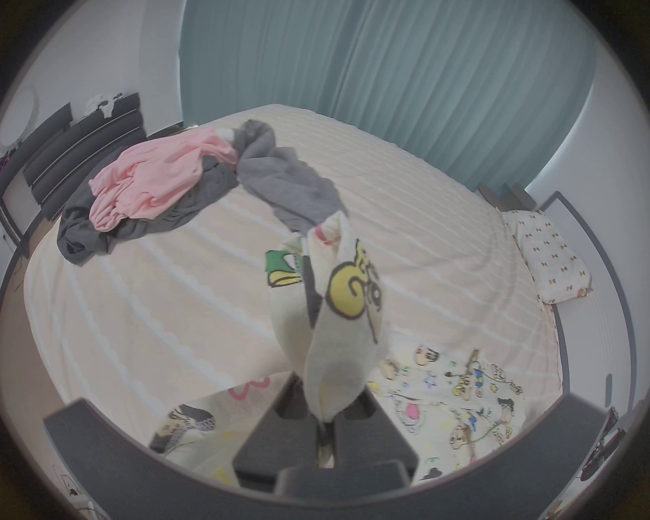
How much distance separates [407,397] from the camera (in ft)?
0.621

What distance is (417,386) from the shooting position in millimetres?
200

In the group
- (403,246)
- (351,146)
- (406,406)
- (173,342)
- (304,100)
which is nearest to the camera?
(173,342)

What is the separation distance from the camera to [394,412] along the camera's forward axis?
0.175 meters

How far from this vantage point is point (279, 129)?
23.14 inches

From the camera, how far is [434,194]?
0.596 m

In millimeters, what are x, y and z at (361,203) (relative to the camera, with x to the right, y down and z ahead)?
(91, -136, 406)

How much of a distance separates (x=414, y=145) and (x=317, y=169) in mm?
1082

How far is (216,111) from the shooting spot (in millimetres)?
1189

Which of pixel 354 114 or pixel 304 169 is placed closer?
pixel 304 169

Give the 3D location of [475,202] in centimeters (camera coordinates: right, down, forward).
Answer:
(84.3, -31.9, 75.9)

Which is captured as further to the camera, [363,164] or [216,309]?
[363,164]

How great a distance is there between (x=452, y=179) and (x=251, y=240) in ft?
3.862

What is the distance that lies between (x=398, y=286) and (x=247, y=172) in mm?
364

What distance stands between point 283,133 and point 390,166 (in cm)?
43.4

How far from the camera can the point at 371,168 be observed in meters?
0.550

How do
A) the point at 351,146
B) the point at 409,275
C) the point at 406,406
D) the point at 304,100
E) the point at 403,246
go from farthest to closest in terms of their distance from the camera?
the point at 304,100 > the point at 351,146 > the point at 403,246 > the point at 409,275 > the point at 406,406

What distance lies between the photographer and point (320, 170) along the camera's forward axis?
45.2 cm

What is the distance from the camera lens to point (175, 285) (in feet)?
0.656

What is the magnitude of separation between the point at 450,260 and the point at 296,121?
0.869m

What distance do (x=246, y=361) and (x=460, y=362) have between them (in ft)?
1.115

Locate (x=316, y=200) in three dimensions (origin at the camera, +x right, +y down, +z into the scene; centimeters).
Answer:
(-1.3, -9.9, 28.3)

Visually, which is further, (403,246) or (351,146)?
(351,146)
